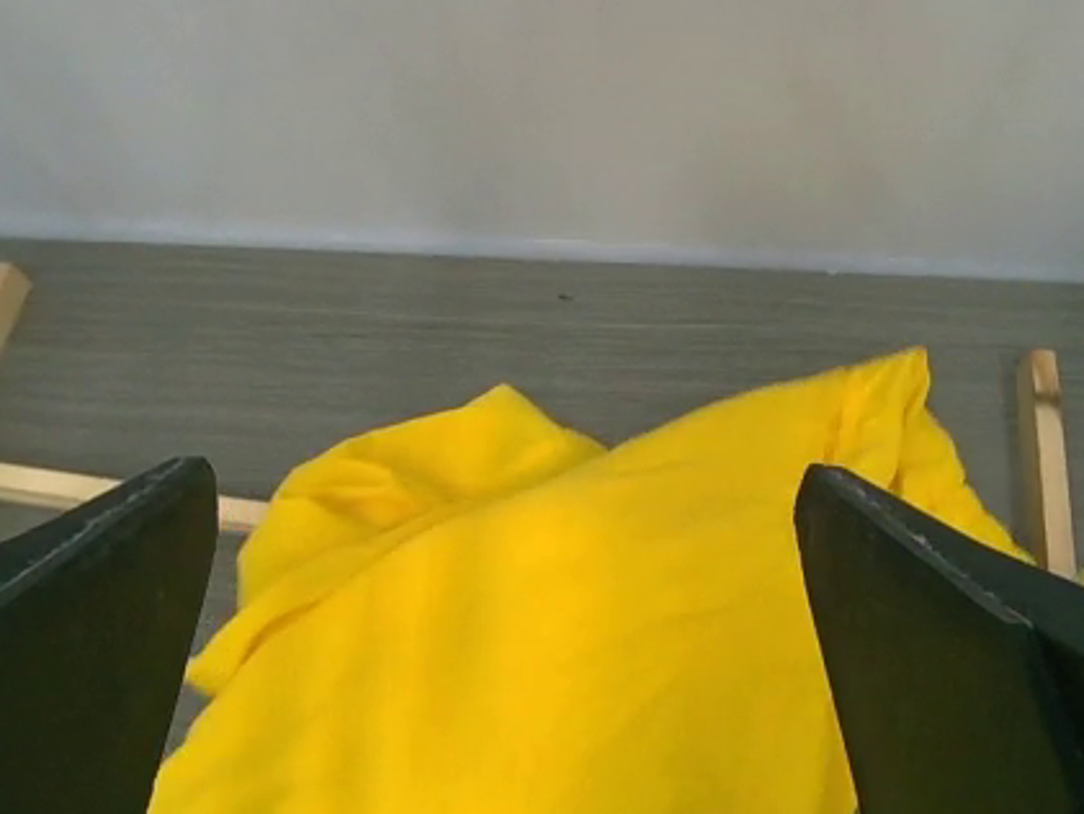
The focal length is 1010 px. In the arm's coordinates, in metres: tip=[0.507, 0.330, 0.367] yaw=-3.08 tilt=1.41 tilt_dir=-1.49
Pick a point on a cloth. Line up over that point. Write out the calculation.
Cloth: at (518, 740)
Going straight down, the gripper lands at: (599, 772)
Offset right in the picture ≈ -0.029 m
Offset up in the picture ≈ 0.011 m
Picture right, in the arm's axes = (cos(yaw), sin(yaw)) = (cos(-3.08), sin(-3.08)) = (-0.998, -0.062)
Picture up, in the arm's axes = (-sin(yaw), cos(yaw)) = (0.062, -0.998)
Move = offset right · picture right + offset up · picture up = -0.029 · (-0.998, -0.062) + 0.011 · (0.062, -0.998) = (0.030, -0.009) m
Target = tip + move = (0.507, 0.330) + (0.030, -0.009) = (0.537, 0.321) m
Length of the move = √(0.030² + (-0.009)²) = 0.031 m
Lined up before the move (within 0.02 m)? 0.031 ≥ 0.02, so no
